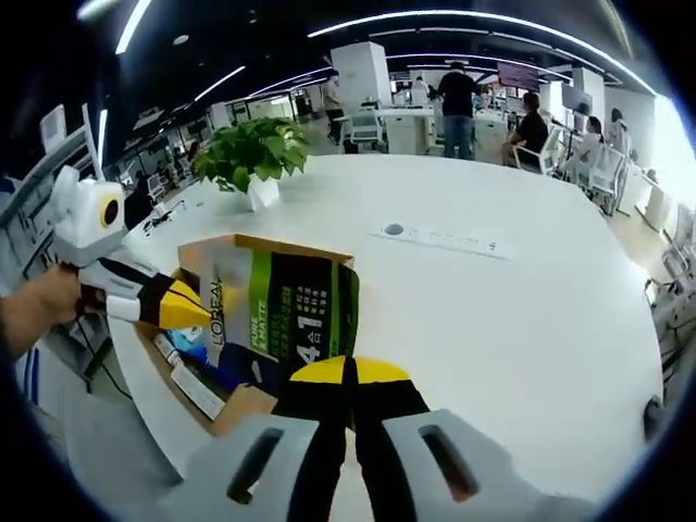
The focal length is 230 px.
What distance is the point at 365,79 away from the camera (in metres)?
4.046

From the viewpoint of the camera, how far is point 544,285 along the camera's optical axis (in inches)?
11.45

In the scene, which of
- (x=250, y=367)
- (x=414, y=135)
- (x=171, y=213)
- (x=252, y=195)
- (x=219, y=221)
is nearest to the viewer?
(x=250, y=367)

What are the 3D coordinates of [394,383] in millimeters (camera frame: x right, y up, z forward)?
(18, -51, 81)

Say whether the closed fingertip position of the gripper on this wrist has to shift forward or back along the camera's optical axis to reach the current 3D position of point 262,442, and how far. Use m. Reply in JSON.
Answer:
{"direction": "back", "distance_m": 0.083}

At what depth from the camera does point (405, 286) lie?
358 mm

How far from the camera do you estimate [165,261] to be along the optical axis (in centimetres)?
56.8

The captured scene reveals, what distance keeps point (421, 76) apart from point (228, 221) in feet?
21.271

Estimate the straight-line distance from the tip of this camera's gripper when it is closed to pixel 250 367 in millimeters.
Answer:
97

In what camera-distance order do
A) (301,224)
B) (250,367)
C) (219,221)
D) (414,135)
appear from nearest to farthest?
(250,367)
(301,224)
(219,221)
(414,135)

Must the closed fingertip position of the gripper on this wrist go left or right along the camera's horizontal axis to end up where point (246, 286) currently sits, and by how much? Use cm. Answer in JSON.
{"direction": "left", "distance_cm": 8.5}

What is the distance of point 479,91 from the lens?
1.708m

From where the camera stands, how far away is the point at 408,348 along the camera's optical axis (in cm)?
27.4

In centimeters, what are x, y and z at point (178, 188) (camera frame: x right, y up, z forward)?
(-390.6, 156.9, 404.4)

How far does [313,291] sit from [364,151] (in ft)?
11.555

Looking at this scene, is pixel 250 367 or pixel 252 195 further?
pixel 252 195

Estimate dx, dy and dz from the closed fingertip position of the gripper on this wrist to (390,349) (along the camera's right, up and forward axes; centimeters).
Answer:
(4.4, -6.5, 14.9)

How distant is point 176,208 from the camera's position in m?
0.900

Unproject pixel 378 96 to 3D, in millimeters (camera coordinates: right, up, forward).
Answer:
(685, 3633, 4231)

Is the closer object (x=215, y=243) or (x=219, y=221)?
(x=215, y=243)

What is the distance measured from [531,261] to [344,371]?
17.00 inches

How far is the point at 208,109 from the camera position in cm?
452.1

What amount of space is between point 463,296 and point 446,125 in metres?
2.563

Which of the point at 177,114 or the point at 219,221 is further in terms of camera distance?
the point at 177,114

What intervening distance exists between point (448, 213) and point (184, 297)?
530 mm

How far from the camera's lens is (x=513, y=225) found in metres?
0.429

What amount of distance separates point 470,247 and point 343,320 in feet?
1.198
